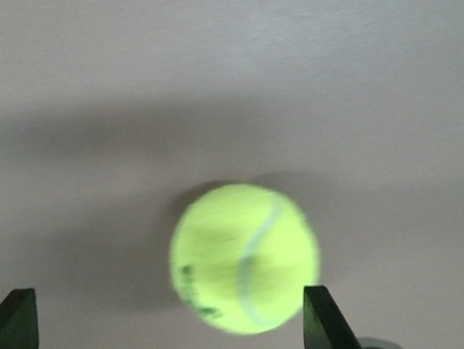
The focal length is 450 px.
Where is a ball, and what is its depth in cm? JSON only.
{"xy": [246, 258], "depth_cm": 18.9}
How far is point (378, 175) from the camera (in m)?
0.241
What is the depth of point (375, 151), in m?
0.240
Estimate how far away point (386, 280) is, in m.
0.248
